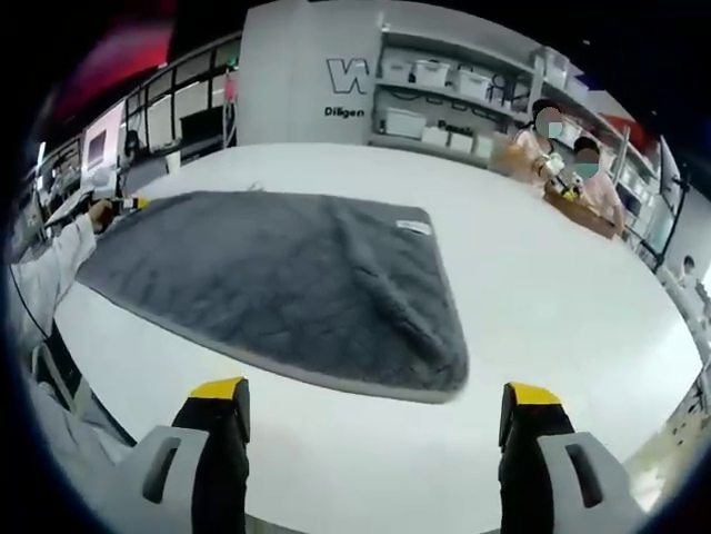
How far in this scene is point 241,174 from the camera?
21.34 inches

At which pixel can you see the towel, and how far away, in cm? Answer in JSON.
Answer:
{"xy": [289, 279], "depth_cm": 23.2}

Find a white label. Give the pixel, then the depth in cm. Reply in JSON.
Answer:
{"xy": [412, 227], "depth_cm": 34.2}

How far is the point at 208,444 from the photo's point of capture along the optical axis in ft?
0.164

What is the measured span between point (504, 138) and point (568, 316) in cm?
147.1

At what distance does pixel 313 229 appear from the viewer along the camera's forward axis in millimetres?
315

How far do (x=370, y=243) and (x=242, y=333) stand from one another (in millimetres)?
187

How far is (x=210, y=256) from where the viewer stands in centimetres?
25.0

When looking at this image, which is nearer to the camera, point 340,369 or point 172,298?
point 340,369

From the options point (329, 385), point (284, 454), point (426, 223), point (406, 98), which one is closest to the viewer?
point (284, 454)

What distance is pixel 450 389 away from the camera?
157 millimetres

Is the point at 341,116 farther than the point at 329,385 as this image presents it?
Yes

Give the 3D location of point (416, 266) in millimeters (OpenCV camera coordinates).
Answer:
(56, -12, 269)

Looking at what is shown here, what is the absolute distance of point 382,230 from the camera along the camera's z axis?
326 millimetres

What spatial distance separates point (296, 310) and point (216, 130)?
3.269 meters

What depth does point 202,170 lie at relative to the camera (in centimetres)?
60.3

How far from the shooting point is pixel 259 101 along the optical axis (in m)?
2.008

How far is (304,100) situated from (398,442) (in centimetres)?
301.2

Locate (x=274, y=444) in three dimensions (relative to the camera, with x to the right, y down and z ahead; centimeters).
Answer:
(-6.1, 10.9, 11.6)
